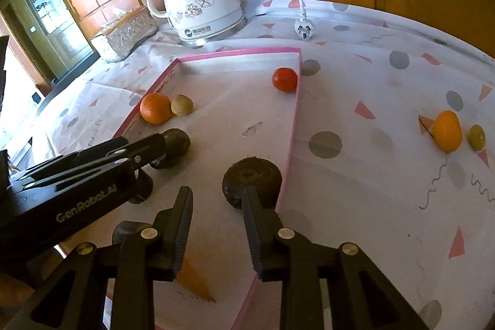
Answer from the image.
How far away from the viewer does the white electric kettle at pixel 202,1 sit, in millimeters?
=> 330 millimeters.
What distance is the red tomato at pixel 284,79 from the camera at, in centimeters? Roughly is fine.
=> It's about 21 centimeters away.
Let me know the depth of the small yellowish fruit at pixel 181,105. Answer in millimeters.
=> I'd estimate 238 millimeters.
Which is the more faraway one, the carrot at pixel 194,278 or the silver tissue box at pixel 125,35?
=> The silver tissue box is more distant.
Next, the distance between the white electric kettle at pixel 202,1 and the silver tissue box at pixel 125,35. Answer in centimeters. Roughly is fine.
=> approx 28 centimeters
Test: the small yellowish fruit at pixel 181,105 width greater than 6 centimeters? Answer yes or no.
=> no
